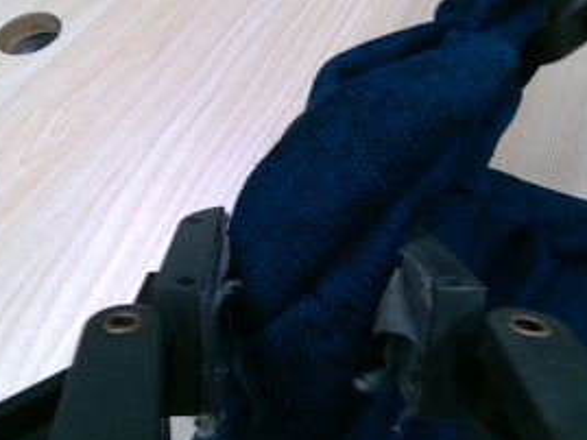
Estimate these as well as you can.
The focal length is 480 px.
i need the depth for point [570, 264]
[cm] Close to 23.1 cm.
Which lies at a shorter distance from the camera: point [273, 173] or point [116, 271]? Point [273, 173] is in front.
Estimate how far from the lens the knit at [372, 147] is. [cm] Roughly 9.2 cm.
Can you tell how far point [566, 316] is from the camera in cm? Depth: 21.9 cm.
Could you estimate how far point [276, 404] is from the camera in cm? It's 9.4 cm away.
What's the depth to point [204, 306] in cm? About 7.6 cm.
